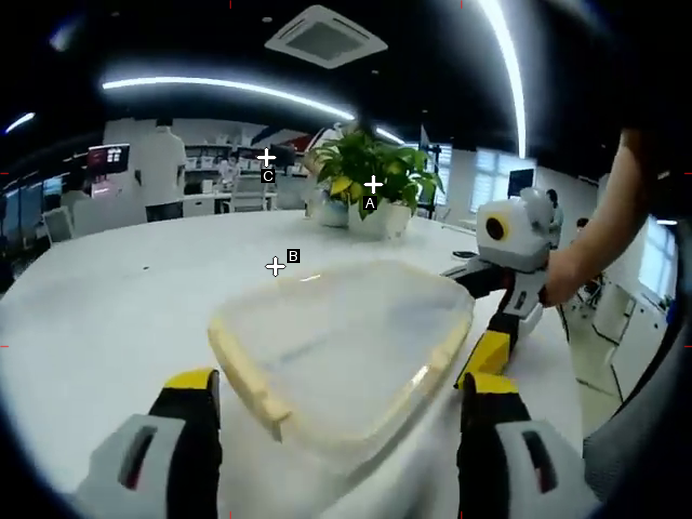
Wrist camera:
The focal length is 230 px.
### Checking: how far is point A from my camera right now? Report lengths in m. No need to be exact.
0.6

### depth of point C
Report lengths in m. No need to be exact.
5.0

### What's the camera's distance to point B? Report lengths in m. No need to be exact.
0.4

